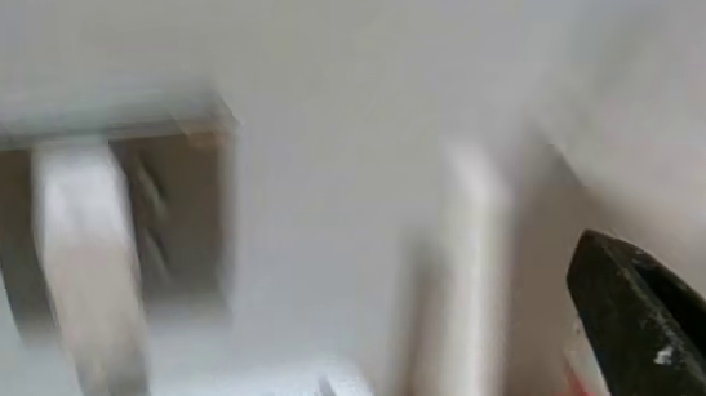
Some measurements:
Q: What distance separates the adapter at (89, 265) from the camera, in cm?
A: Maybe 24.7 cm.
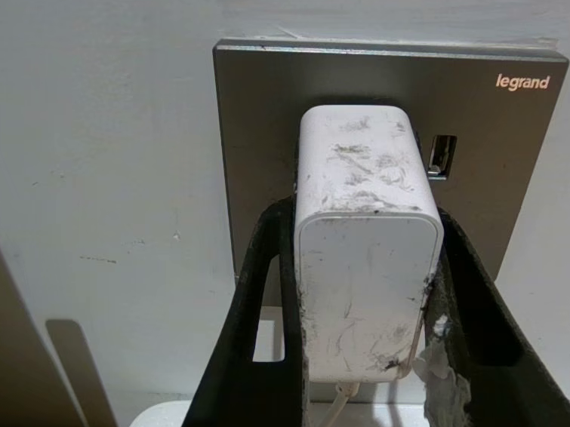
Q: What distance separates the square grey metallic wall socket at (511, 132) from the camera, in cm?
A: Maybe 12.9 cm.
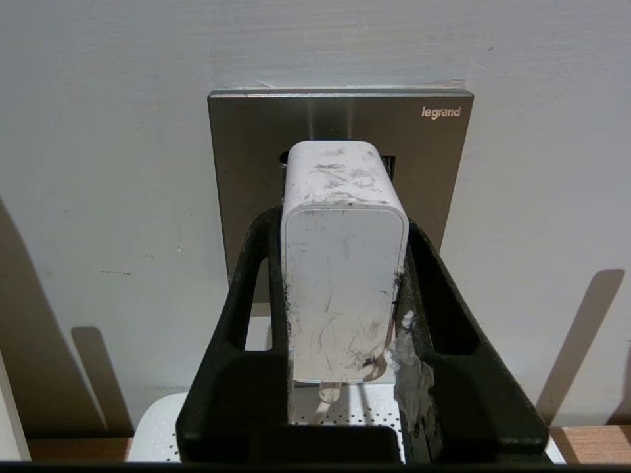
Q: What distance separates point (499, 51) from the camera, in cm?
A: Maybe 14.4 cm.
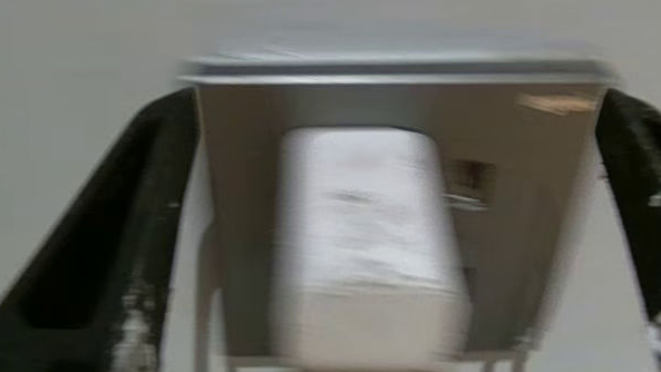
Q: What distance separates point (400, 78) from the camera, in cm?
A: Maybe 14.1 cm.
